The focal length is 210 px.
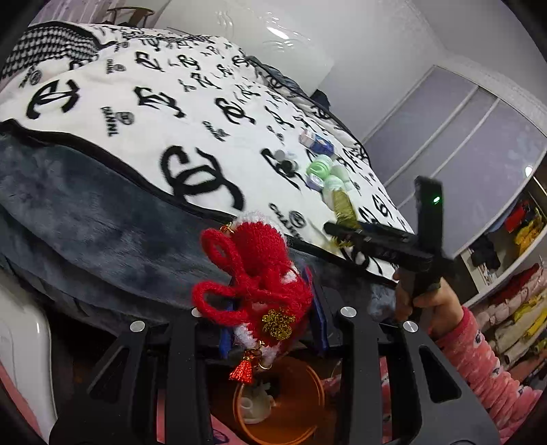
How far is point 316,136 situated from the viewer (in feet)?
1.83

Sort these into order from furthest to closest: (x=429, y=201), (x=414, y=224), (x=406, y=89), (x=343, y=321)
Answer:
1. (x=406, y=89)
2. (x=414, y=224)
3. (x=429, y=201)
4. (x=343, y=321)

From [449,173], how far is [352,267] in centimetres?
211.6

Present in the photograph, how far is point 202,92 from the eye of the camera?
1.296ft

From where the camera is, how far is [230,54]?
0.79 meters

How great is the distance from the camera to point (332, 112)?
221.1 cm

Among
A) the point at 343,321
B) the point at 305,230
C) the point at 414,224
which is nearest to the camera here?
the point at 343,321

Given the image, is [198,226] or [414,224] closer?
[198,226]

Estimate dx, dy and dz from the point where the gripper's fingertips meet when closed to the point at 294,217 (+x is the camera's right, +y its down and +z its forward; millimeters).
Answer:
(26, -41, 146)

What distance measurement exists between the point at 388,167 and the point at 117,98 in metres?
2.59

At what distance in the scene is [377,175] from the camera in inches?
91.07

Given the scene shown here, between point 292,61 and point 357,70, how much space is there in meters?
0.81

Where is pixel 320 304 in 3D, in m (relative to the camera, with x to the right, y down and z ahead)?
(0.020, 0.037, 0.088)

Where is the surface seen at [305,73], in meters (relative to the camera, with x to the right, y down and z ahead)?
(0.306, -1.493, 1.716)

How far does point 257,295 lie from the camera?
0.08 meters

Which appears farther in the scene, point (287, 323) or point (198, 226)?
point (198, 226)

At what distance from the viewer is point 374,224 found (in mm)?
283

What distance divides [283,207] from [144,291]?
0.644 feet

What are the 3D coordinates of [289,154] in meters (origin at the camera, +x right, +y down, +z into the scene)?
(0.031, -0.145, 0.429)

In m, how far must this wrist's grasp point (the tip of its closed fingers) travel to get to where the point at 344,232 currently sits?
0.14

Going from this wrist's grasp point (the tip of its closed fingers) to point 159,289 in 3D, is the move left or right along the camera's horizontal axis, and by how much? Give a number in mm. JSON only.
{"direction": "left", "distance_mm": 99}

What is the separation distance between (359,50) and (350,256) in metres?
2.47

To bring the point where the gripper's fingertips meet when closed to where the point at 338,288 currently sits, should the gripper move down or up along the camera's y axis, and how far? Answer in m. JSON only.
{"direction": "down", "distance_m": 0.053}

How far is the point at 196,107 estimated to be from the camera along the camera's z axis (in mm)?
338

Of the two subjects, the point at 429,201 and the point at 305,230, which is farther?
the point at 305,230

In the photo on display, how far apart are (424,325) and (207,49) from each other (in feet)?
3.64

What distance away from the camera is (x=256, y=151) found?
1.147 ft
